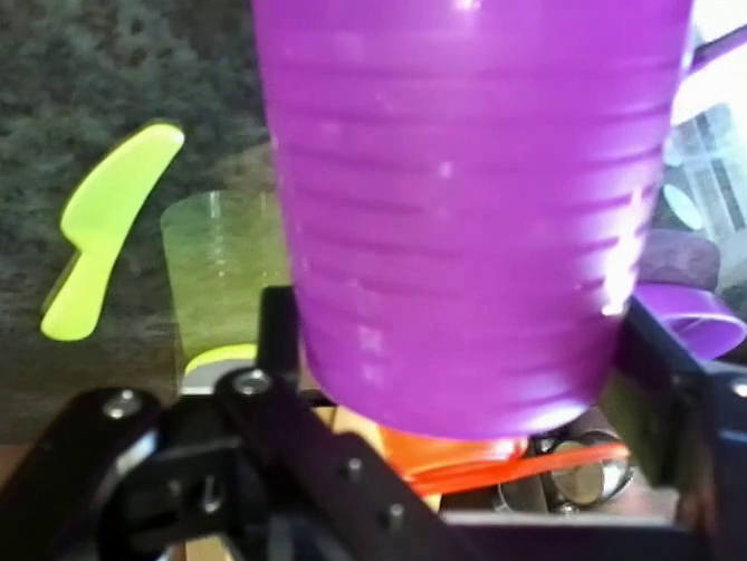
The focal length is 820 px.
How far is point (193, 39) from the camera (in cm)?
19.9
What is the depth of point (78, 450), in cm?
10.5
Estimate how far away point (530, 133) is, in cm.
11.0
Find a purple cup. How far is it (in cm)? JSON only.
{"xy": [476, 120], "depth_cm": 11.0}
